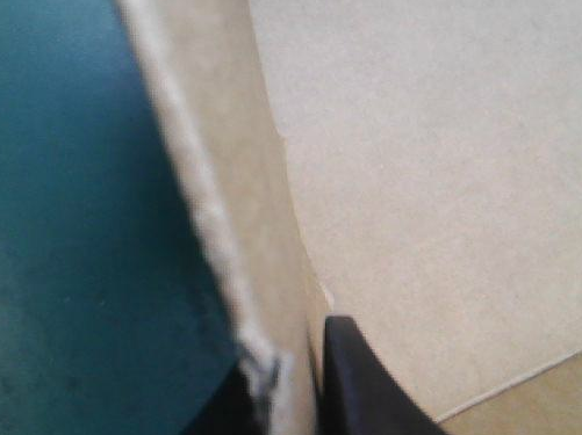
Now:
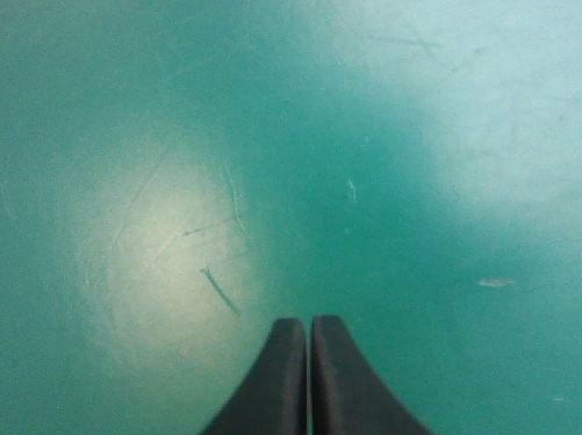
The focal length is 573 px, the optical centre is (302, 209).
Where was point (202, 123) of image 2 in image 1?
out of view
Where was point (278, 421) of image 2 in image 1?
on the gripper
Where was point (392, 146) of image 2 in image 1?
out of view
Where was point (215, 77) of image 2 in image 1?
out of view
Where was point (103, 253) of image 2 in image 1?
out of view
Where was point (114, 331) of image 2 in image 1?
out of view
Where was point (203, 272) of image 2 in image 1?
out of view
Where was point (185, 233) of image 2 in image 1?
out of view
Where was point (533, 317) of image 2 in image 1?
out of view
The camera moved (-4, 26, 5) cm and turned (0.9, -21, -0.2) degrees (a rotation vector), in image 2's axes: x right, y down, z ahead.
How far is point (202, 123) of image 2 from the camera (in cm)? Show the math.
In image 1: out of view, so can't triangulate
Depth by eye ≈ 18.0 cm
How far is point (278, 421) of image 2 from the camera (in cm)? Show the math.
In image 1: it moves with the camera, so can't triangulate
Depth by eye ≈ 7.8 cm
